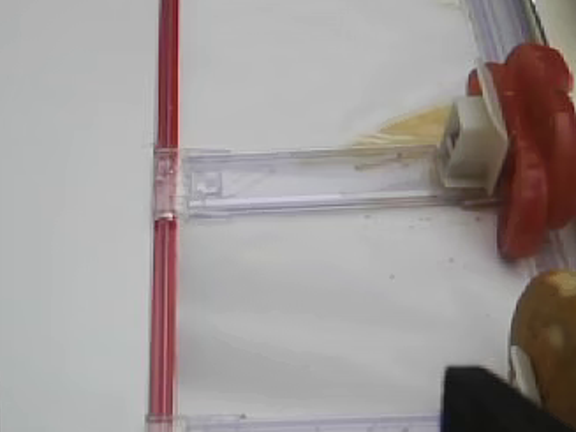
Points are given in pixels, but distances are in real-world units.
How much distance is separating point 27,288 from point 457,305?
0.610 feet

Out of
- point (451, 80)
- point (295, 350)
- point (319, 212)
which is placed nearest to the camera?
point (295, 350)

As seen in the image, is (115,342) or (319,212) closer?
(115,342)

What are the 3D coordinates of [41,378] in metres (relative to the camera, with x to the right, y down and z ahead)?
(-0.102, 0.067, 0.348)

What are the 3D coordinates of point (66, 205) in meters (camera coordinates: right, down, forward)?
(-0.104, -0.005, 0.397)

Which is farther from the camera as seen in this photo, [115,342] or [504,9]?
[504,9]

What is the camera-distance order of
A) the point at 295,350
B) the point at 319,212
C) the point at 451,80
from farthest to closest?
the point at 451,80 > the point at 319,212 > the point at 295,350

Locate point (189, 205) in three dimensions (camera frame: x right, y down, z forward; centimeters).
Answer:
(-4.6, -0.5, 39.8)

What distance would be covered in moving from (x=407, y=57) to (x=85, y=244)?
0.192 meters

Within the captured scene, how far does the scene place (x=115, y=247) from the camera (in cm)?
38.4

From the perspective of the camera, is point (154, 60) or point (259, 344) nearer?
point (259, 344)

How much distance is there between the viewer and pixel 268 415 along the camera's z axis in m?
0.342

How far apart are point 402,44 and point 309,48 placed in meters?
0.048

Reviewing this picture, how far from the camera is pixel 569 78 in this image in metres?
0.380

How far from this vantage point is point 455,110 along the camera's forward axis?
380 millimetres

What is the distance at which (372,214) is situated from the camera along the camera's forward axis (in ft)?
1.304

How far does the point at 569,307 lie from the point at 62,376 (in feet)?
0.647

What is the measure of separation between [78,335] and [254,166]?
0.117 m

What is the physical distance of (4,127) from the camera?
423 mm

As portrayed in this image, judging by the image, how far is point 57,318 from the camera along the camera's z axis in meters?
0.364

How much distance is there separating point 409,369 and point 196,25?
22.2 cm

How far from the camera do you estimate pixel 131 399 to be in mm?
344

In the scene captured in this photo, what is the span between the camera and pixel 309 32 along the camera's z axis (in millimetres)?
463
